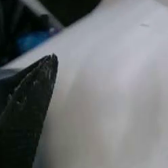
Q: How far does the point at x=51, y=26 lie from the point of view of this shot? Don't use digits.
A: Eighty-four centimetres
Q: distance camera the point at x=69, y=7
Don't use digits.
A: Forty-one centimetres
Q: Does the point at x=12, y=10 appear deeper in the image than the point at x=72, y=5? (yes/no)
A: Yes
